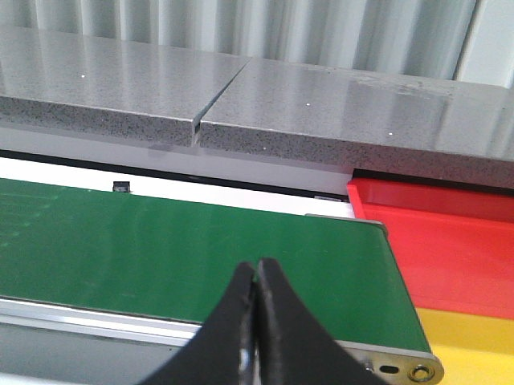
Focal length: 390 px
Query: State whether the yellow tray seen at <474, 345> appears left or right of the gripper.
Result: For the yellow tray seen at <474, 345>, it's right.
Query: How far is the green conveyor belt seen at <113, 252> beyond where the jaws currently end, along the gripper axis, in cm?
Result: Roughly 16.6 centimetres.
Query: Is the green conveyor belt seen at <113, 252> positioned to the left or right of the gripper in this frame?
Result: Going by the photo, left.
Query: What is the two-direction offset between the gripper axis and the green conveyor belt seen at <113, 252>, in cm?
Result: Move 11.2 centimetres left and 8.5 centimetres down.
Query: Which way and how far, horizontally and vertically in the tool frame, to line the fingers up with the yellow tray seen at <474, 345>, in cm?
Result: You'd move 18.1 centimetres right and 17.6 centimetres down.
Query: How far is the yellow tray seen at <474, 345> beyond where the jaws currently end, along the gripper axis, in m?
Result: Still 0.171 metres.
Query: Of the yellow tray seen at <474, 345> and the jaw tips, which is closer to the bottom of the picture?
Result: The yellow tray seen at <474, 345> is closer to the bottom edge than the jaw tips.
